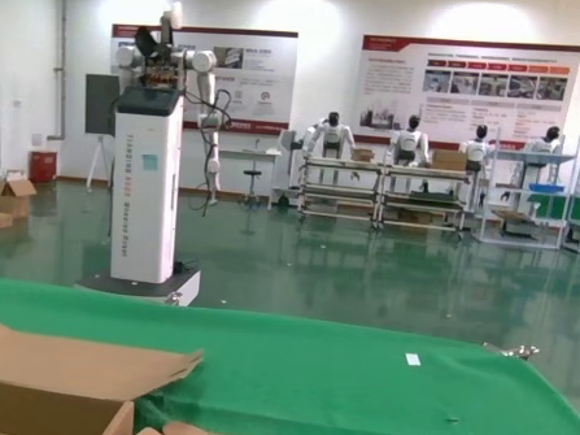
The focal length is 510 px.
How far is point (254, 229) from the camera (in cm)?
529.9
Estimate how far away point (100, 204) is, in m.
5.964
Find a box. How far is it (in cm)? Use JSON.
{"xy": [445, 159], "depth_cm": 565.0}
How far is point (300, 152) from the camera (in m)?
6.131
